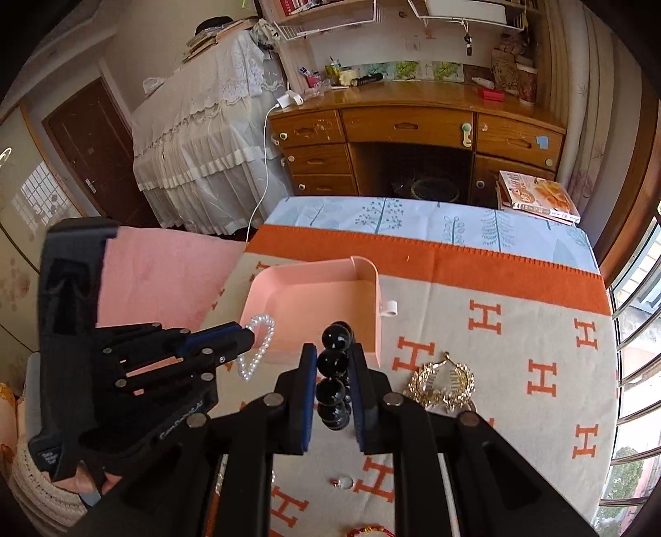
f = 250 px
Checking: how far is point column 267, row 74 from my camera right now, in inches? 34.6
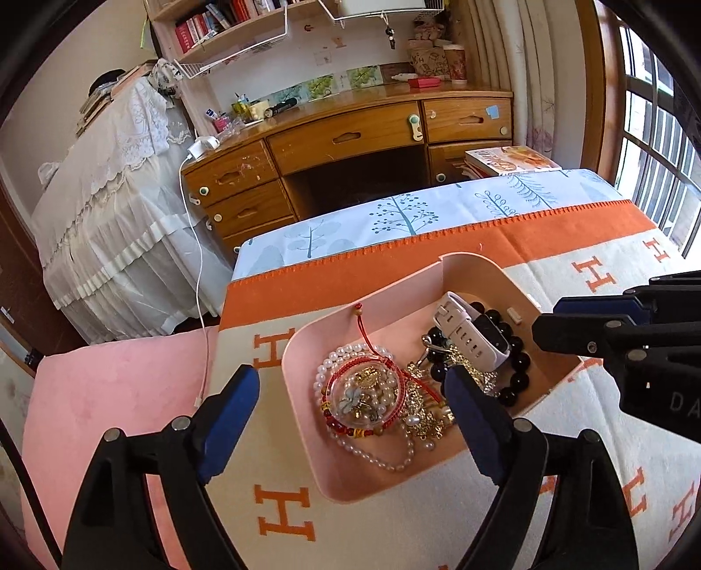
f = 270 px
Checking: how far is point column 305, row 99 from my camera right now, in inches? 40.5
